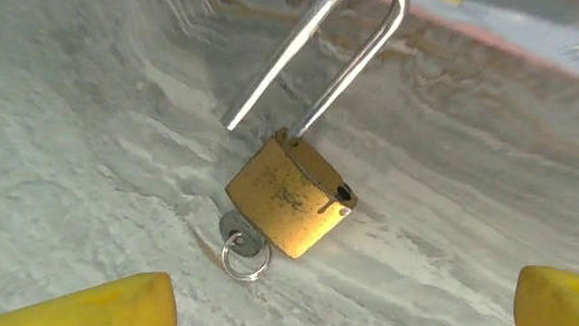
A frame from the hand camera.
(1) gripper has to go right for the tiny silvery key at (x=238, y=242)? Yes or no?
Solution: No
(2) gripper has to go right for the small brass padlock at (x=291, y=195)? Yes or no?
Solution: No
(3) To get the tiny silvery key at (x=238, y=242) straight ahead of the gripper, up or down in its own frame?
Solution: down
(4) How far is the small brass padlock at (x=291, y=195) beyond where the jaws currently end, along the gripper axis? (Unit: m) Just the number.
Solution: 0.040
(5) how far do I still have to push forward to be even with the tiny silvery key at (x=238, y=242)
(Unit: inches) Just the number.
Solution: 1.9
